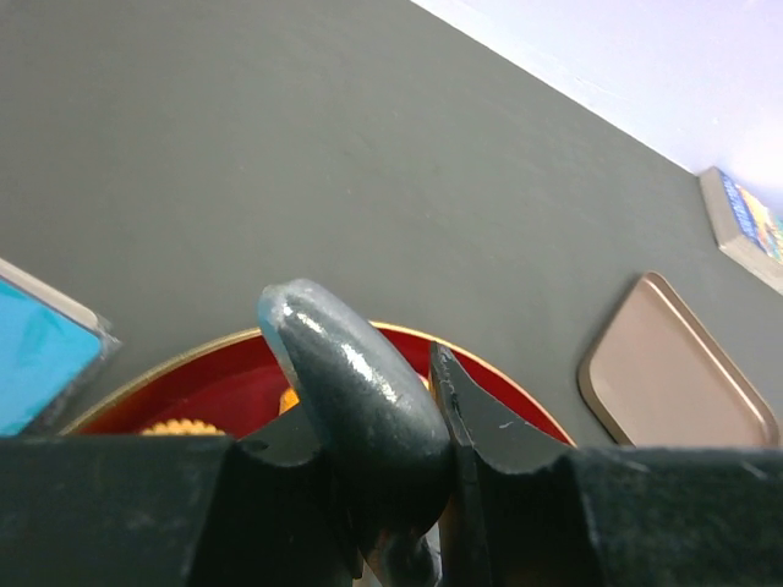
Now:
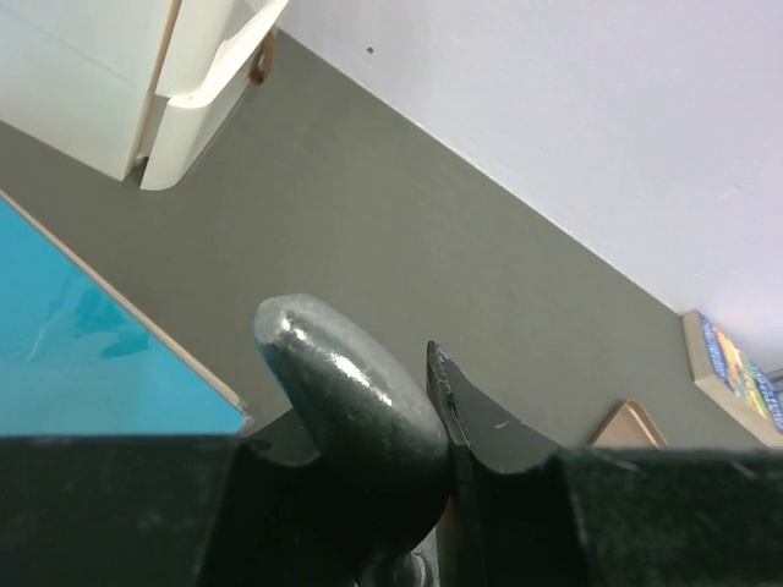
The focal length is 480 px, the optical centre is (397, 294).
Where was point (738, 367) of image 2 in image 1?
[767, 226]
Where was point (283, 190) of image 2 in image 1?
[153, 41]
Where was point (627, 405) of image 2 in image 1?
[645, 278]
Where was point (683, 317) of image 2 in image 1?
[700, 177]
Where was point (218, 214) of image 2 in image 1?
[47, 73]
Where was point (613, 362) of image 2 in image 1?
[624, 232]
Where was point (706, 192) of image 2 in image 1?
[727, 0]
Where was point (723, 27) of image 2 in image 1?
out of view
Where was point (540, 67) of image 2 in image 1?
out of view
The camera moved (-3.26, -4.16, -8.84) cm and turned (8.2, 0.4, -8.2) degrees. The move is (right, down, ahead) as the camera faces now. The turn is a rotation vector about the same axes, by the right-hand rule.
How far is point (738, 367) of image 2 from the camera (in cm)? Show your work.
Same point in image 1: (767, 226)
Lens distortion: small
Without the rotation = (767, 226) rotated by (-8.2, -0.4, 8.2) degrees = (762, 348)
Shift in x = 762 − 738 = 24 px
Pixels from centre = 762 − 397 = 365 px
Depth = (focal length × move right − pixels from centre × move ahead) ÷ shift = (480 × (-3.26) − 365 × (-8.84)) ÷ 24 = (-1564.8 − (-3226.6)) ÷ 24 = 1661.8 ÷ 24 = 69.2 cm
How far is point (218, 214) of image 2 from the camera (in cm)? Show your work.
Same point in image 1: (47, 73)
Lens distortion: small
Without the rotation = (47, 73) rotated by (-8.2, -0.4, 8.2) degrees = (91, 106)
Shift in x = 91 − 218 = -127 px
Pixels from centre = 91 − 397 = -306 px
Depth = (focal length × move right − pixels from centre × move ahead) ÷ shift = (480 × (-3.26) − (-306) × (-8.84)) ÷ (-127) = (-1564.8 − 2705.04) ÷ (-127) = -4269.84 ÷ (-127) = 33.6 cm
